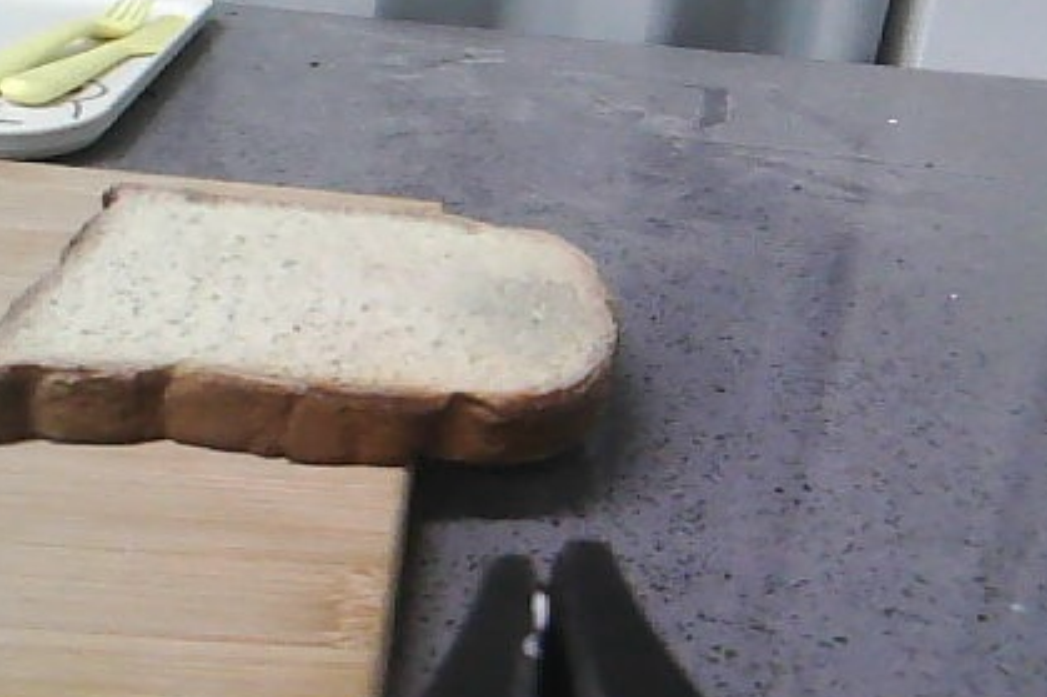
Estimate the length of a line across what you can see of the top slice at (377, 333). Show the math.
Real span ≈ 13.6 cm
Edges: (8, 311), (612, 347)
Span in the image = √((612 - 8)² + (347 - 311)²) = 605 px
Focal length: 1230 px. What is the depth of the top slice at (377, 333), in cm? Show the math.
Distance = focal length · real span / span in the image = 1230 · 13.6 / 605 = 27.6 cm
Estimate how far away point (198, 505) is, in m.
0.246
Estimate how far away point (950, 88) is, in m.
0.702
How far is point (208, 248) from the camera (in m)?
0.314
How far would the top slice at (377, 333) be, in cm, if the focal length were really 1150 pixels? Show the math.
Distance = focal length · real span / span in the image = 1150 · 13.6 / 605 = 25.9 cm
